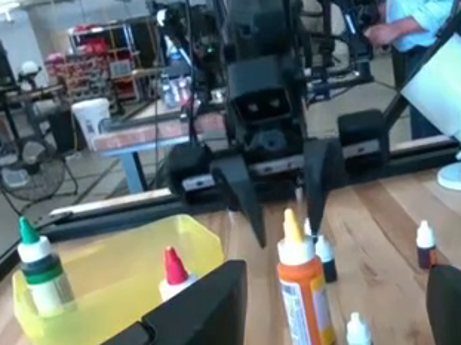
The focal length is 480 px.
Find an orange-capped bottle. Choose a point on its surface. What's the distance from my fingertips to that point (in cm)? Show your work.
Where the fingertips would meet: pixel (347, 289), depth ≈ 11.0 cm
Orange-capped bottle: pixel (301, 265), depth ≈ 36.5 cm
Ahead = object depth − fingertip depth = 36.5 − 11.0 = 25.5 cm
Right of the fingertips ≈ -1.1 cm
Down from the fingertips ≈ 2.7 cm
Straight-line distance = √(ahead² + right² + down²) = √(25.5² + (-1.1)² + 2.7²) = 25.7 cm
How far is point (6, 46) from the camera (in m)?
4.101
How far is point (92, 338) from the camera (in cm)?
42.6
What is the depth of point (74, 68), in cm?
423.4
